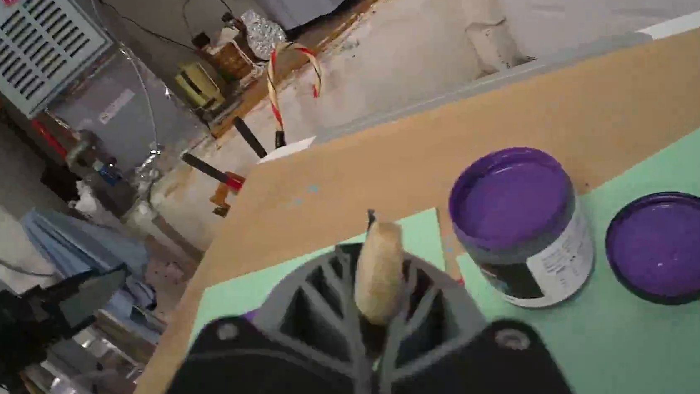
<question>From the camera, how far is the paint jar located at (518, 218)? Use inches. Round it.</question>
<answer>9in</answer>
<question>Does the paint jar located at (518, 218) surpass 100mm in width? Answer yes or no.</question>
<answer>no</answer>
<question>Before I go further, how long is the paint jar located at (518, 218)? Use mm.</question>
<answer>98mm</answer>
